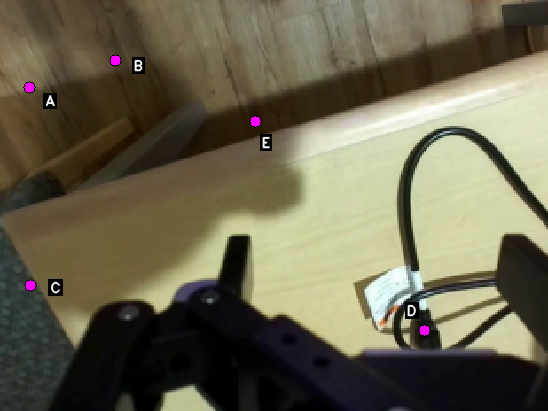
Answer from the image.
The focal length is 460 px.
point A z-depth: 47.4 inches
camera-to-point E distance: 46.8 inches
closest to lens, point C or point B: Point C
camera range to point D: 17.4 inches
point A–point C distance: 24.4 inches
